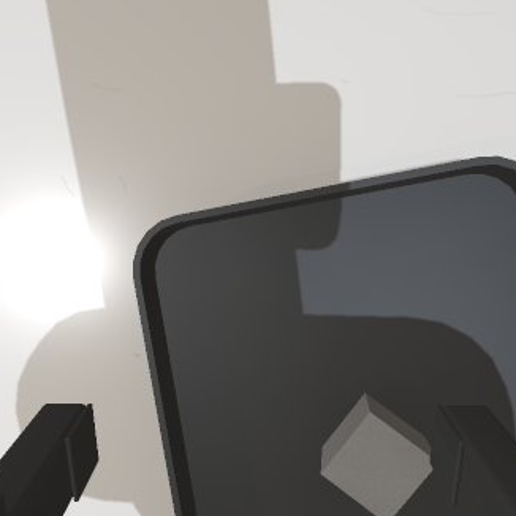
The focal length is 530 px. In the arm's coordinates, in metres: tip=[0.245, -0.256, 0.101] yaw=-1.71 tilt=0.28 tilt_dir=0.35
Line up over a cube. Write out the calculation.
Cube: at (375, 458)
Going straight down, the gripper lands at: (281, 387)
Gap right in the image ≈ 0.028 m
Gap up in the image ≈ -0.014 m
Image right, in the arm's axes = (cos(yaw), sin(yaw)) = (cos(-1.71), sin(-1.71)) = (-0.139, -0.990)
Image up, in the arm's axes = (-sin(yaw), cos(yaw)) = (0.990, -0.139)
Move = gap right · image right + gap up · image up = 0.028 · (-0.139, -0.990) + (-0.014) · (0.990, -0.139) = (-0.018, -0.026) m
Goal = tip + move = (0.245, -0.256) + (-0.018, -0.026) = (0.227, -0.282) m
Length of the move = √((-0.018)² + (-0.026)²) = 0.032 m
Lined up already (within 0.02 m)? 0.032 ≥ 0.02, so no
